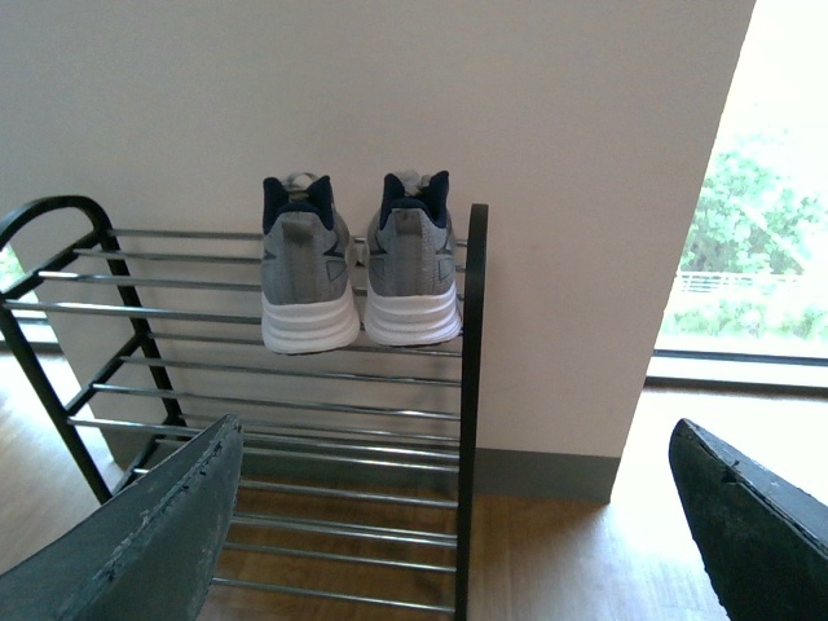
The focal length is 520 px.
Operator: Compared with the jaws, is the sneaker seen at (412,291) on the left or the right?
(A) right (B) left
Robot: (B) left
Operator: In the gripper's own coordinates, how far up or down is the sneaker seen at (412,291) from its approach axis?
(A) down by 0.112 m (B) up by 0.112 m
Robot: (A) down by 0.112 m
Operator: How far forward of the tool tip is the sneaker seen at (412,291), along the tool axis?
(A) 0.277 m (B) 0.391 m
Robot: (A) 0.277 m
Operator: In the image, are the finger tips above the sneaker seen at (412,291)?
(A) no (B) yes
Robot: (A) no
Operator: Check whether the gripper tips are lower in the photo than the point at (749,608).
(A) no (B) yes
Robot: (A) no
